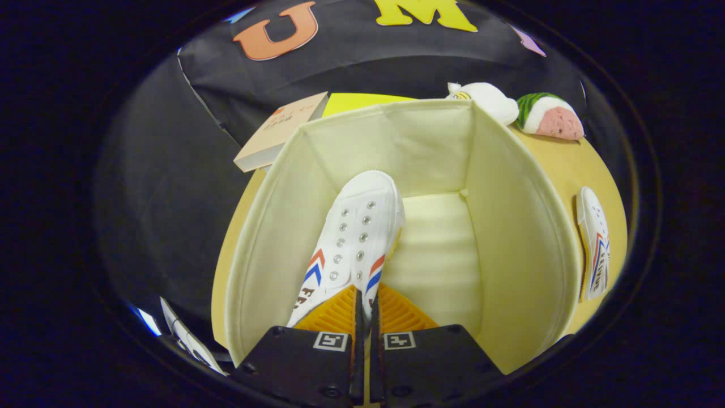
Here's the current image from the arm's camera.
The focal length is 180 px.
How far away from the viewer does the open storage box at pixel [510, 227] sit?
About 4.9 inches.
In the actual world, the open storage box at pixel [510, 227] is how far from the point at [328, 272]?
About 6.5 inches.
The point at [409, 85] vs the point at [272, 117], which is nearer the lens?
The point at [272, 117].
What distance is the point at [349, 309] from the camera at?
About 3.9 inches.
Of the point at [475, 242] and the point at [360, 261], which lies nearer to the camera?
The point at [360, 261].
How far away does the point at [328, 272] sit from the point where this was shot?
About 5.5 inches.
